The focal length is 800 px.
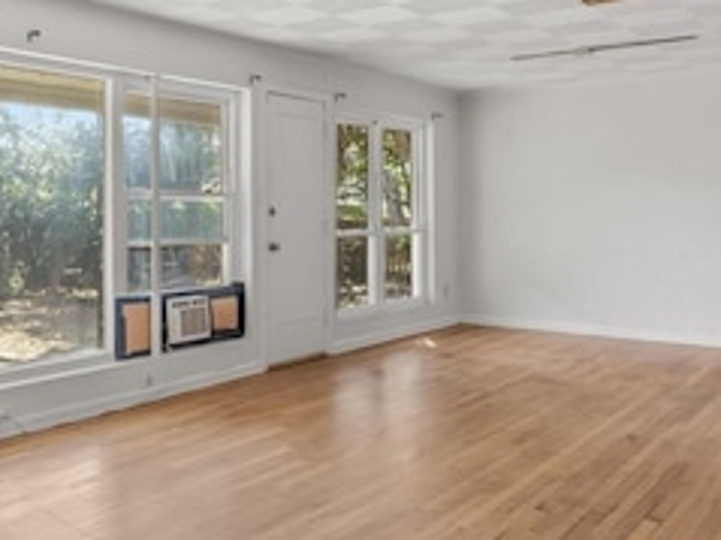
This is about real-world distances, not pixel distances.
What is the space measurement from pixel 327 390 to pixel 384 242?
2.62 metres

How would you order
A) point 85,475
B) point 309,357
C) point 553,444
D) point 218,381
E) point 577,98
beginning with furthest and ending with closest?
point 577,98
point 309,357
point 218,381
point 553,444
point 85,475

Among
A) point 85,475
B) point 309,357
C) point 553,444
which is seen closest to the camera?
point 85,475

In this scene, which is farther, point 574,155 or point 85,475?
point 574,155

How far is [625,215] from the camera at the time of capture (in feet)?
29.5

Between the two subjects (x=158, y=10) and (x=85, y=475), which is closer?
(x=85, y=475)

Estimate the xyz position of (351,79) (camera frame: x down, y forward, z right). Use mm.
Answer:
(-1774, 7509, -133)

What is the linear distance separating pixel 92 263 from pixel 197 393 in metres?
1.26

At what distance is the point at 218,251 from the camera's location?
20.2 feet

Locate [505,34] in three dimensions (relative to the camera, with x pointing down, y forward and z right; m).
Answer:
(-1.78, 6.32, 1.01)

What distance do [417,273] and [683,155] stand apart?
2707 millimetres

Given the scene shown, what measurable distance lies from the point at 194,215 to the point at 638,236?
4917 mm

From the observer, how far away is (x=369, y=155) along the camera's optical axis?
8.03 meters

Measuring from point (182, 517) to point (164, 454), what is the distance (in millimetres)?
883

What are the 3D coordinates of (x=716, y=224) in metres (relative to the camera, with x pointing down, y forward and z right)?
(-0.49, 8.65, 3.15)

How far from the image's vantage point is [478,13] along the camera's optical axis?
18.3ft

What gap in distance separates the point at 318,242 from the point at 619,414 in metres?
2.62

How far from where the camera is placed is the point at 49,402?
460cm

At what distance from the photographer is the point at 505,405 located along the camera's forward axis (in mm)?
5840

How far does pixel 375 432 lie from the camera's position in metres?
4.97

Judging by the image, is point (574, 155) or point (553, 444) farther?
point (574, 155)

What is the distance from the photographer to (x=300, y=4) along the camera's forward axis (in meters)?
5.07

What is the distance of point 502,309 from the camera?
958cm
